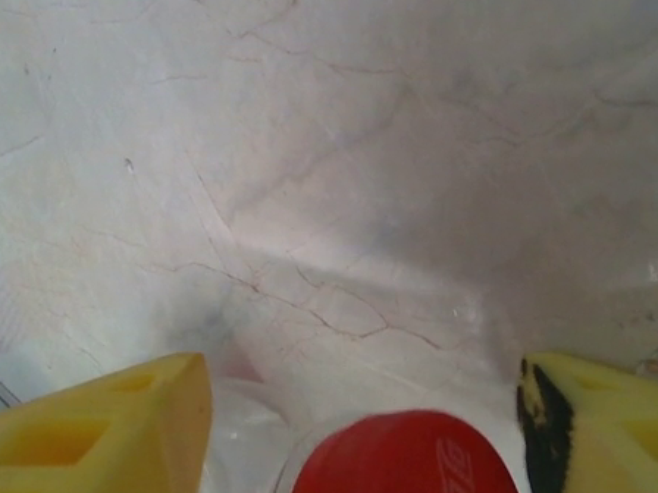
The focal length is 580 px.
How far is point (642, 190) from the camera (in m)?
0.073
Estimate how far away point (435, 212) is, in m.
0.096
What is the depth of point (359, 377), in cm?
12.2
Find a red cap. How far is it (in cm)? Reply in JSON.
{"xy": [423, 462], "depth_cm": 8.8}
